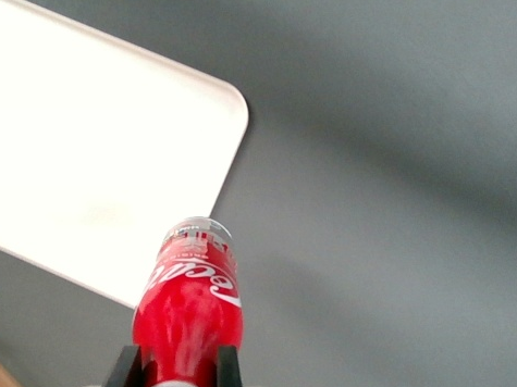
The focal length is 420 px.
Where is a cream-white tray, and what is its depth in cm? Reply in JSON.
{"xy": [45, 137], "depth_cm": 46.5}
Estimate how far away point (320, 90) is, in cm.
43.4
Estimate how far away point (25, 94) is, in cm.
45.9
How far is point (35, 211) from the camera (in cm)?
48.0
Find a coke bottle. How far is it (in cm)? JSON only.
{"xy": [187, 314], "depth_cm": 15.1}
